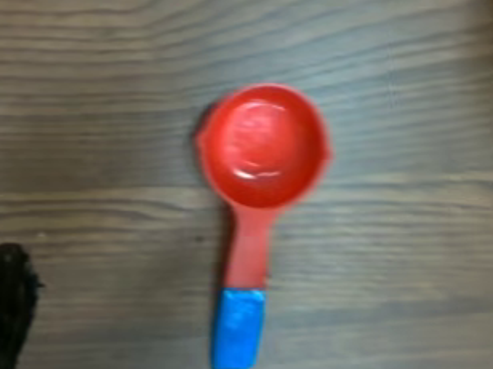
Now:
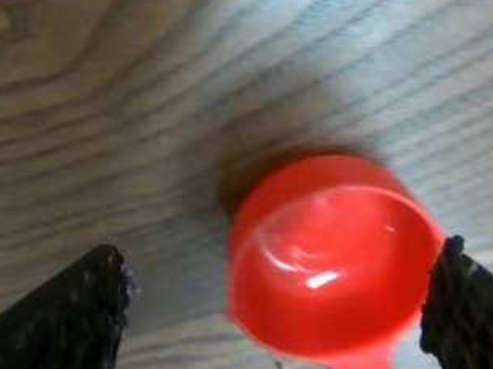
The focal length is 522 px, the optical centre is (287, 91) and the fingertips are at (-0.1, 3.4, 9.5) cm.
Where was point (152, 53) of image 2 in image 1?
[182, 14]
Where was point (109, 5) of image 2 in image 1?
out of view
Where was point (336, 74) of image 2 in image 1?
[278, 52]
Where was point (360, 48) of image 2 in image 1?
[294, 42]
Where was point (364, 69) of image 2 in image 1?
[294, 53]
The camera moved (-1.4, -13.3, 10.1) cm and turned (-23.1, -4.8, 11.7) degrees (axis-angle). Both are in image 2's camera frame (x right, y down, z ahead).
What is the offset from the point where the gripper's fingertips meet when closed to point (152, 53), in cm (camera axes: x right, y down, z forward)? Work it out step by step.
Match in image 1: (182, 14)
Lens distortion: small
Corrected for the turn = (182, 14) rotated by (23.1, 4.8, -11.7) degrees = (176, -200)
Parallax in y = -200 − 53 = -253 px
Pixels from centre = -200 − 91 = -291 px
Depth = (focal length × move down − pixels from centre × move ahead) ÷ parallax = (522 × (-13.3) − (-291) × 10.1) ÷ (-253) = (-6942.6 − (-2939.1)) ÷ (-253) = -4003.5 ÷ (-253) = 15.8 cm
Right of the camera = (x − centre x) × depth ÷ focal length = (152 − 287) × 15.8 ÷ 522 = -4.1 cm
Down from the camera = (y − centre y) × depth ÷ focal length = (53 − 91) × 15.8 ÷ 522 = -1.2 cm
From the fingertips = (right, down, depth) − fingertips = (-4.1, -1.2, 15.8) − (-0.1, 3.4, 9.5) = (-4.0, -4.6, 6.3) cm
Between the fingers? no
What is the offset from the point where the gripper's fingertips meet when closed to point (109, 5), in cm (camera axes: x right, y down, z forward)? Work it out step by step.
Match in image 1: out of view, so can't triangulate
Estimated depth ≈ 15.3 cm
Right of the camera = (x − centre x) × depth ÷ focal length = (109 − 287) × 15.3 ÷ 522 = -5.2 cm
Down from the camera = (y − centre y) × depth ÷ focal length = (5 − 91) × 15.3 ÷ 522 = -2.5 cm
From the fingertips = (right, down, depth) − fingertips = (-5.2, -2.5, 15.3) − (-0.1, 3.4, 9.5) = (-5.1, -5.9, 5.8) cm
Between the fingers? no
